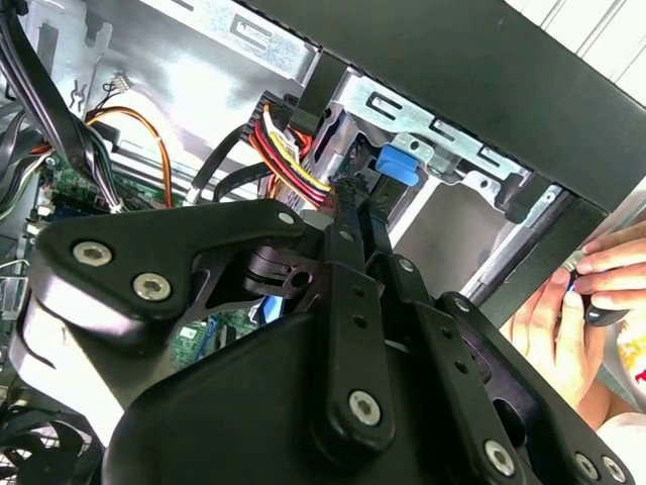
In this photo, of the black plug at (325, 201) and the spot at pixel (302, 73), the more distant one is the black plug at (325, 201).
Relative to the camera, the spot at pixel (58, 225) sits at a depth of 7.0 cm.
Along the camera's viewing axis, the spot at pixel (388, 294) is 11.6 cm out.
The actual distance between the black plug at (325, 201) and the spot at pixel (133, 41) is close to 19.9 cm.
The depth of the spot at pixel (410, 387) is 8.2 cm.
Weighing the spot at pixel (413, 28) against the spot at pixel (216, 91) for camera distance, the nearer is the spot at pixel (413, 28).
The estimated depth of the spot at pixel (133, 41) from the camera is 25.9 cm.
